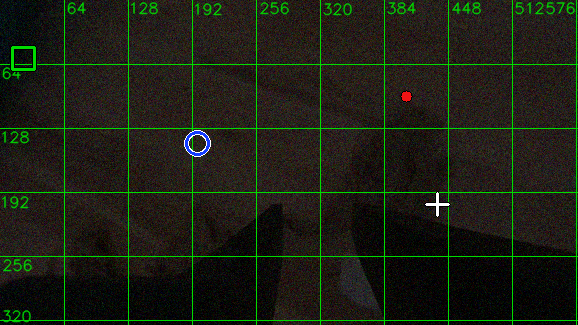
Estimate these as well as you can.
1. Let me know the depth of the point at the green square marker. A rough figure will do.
13in
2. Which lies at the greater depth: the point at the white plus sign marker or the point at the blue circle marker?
the point at the blue circle marker
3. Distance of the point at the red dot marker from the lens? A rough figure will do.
9in
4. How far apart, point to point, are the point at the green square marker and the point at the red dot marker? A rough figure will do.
16in
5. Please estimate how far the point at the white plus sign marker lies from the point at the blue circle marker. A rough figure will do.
8in
